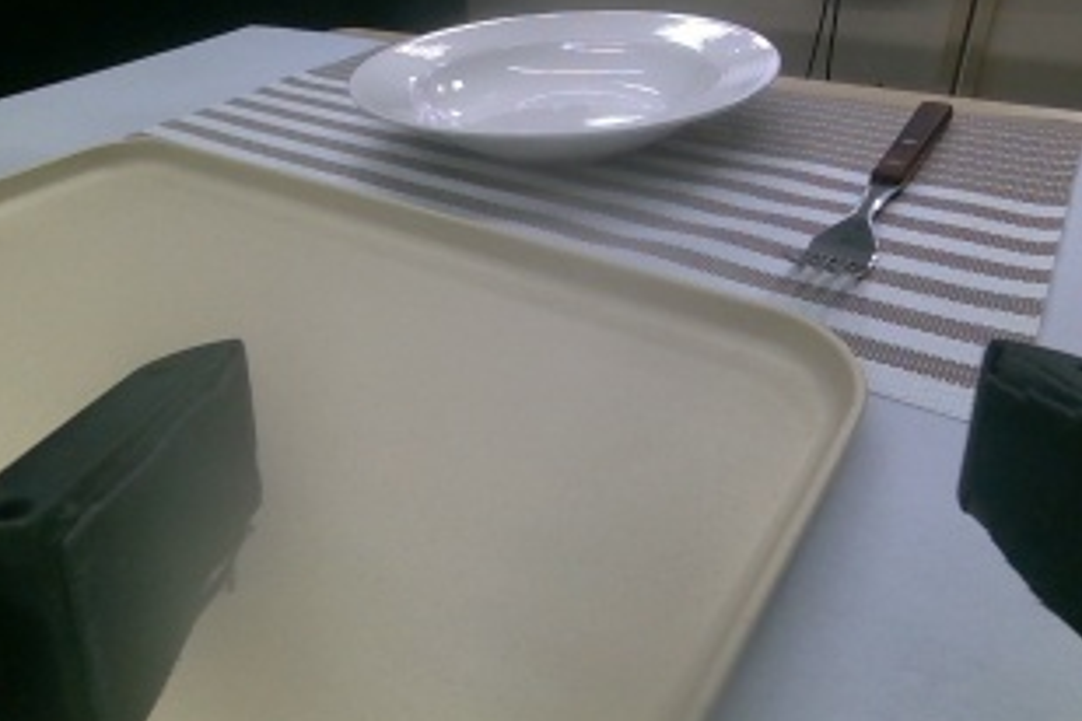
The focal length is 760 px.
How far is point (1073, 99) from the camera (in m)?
1.273
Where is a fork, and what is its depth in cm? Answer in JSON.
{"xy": [842, 253], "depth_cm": 27.0}
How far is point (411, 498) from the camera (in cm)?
18.2
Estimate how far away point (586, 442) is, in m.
0.195
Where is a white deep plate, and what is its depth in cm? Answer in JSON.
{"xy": [562, 85], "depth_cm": 43.6}
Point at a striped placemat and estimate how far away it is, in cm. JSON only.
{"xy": [705, 204], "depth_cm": 31.3}
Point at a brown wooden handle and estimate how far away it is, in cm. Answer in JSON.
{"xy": [912, 145], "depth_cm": 32.9}
